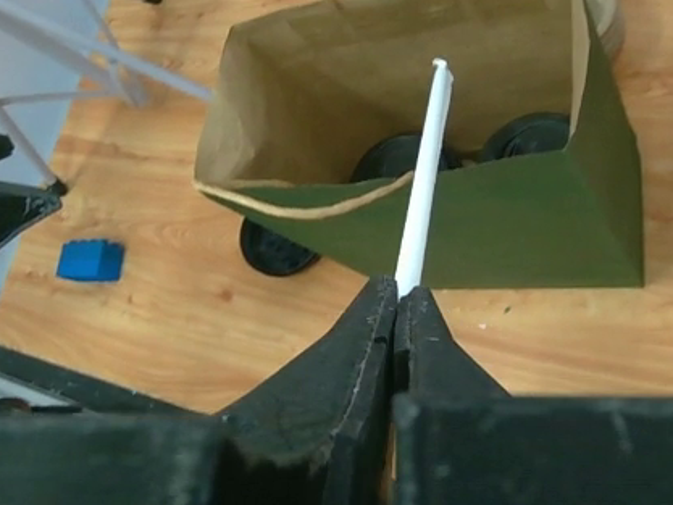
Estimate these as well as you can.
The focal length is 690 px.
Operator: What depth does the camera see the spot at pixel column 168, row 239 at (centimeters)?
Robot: about 78.7 centimeters
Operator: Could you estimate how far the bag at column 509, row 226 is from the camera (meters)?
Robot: about 0.410 meters
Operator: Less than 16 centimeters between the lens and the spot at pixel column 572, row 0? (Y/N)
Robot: N
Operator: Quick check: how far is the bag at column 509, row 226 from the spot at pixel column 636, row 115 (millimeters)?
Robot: about 225 millimeters
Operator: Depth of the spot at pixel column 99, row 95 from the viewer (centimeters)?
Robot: about 90.7 centimeters
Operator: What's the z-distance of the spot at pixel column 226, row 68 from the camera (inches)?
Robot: about 16.7 inches
